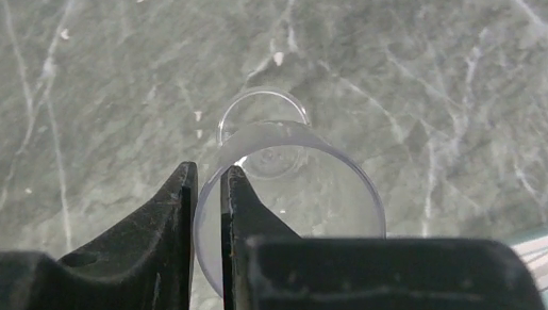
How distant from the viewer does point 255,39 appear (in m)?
0.362

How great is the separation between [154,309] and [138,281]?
1.3 cm

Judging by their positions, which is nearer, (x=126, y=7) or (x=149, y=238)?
(x=149, y=238)

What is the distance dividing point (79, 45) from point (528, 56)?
0.352 m

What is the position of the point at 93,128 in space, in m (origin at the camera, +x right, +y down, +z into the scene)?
(-0.153, -0.022, 0.377)

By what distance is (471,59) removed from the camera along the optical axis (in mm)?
337

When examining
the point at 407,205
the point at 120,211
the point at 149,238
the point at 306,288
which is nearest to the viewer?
the point at 306,288

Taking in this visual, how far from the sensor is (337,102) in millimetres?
349

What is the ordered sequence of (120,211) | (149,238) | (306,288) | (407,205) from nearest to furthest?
(306,288), (149,238), (407,205), (120,211)

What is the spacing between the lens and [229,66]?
1.192 feet

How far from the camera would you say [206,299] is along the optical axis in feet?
1.155

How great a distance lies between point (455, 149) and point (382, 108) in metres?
0.057

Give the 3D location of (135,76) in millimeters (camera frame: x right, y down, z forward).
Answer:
(-116, -66, 375)

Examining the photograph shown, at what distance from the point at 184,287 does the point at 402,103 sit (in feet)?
0.868

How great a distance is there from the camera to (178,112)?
0.367 meters

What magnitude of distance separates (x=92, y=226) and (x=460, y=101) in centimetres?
29.8

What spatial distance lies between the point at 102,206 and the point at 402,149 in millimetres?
238

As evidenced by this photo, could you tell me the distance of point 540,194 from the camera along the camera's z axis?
32.5 cm

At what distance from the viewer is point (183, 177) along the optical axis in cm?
12.8

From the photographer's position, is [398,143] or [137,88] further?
[137,88]

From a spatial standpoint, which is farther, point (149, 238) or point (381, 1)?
point (381, 1)

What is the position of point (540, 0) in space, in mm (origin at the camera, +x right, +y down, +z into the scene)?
(186, -109, 334)

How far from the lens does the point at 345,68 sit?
0.350 meters
